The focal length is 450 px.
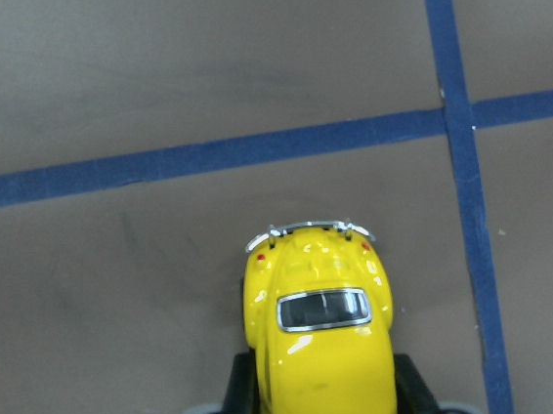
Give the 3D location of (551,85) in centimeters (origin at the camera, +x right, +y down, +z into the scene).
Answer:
(10.2, -4.5, 16.4)

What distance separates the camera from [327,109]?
0.515 feet

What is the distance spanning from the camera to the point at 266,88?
0.507ft

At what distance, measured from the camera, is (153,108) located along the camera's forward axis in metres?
0.151

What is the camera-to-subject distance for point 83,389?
5.96 inches

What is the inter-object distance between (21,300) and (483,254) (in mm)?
160

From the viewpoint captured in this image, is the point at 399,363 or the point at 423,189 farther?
the point at 423,189

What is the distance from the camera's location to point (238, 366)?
138 millimetres

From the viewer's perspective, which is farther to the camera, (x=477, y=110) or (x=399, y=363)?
(x=477, y=110)

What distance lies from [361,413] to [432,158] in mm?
90

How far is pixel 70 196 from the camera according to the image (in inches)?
5.89

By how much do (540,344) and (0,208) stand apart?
0.646 feet

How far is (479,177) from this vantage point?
163mm

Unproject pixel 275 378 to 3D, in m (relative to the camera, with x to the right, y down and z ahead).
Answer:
(0.000, 0.047, 0.124)

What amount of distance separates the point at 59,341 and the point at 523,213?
16.9cm

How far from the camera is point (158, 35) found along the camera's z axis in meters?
0.151

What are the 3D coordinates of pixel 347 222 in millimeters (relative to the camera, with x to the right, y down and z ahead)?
(25, 5, 158)

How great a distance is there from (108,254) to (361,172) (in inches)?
3.55

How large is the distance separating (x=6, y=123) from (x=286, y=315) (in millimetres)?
108

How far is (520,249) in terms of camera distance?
0.165 meters
